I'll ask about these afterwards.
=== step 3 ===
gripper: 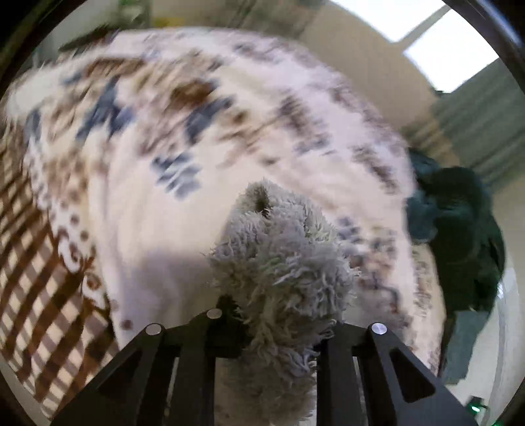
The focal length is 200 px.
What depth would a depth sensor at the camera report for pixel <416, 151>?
The depth is 83.5 cm.

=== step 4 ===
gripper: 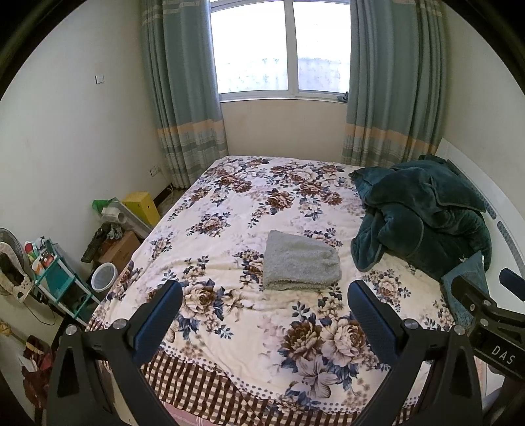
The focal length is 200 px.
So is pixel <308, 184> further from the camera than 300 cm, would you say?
No.

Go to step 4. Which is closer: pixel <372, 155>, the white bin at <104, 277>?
The nearer one is the white bin at <104, 277>.

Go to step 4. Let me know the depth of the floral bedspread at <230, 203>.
136.6 cm from the camera.

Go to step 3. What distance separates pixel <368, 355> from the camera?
The camera is 5.7 cm from pixel <368, 355>.

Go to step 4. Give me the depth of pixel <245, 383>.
That's 54.2 cm.

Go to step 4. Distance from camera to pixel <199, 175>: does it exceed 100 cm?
Yes.

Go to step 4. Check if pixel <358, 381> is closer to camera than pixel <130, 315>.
Yes.

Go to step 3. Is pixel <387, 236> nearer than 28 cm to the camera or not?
No.

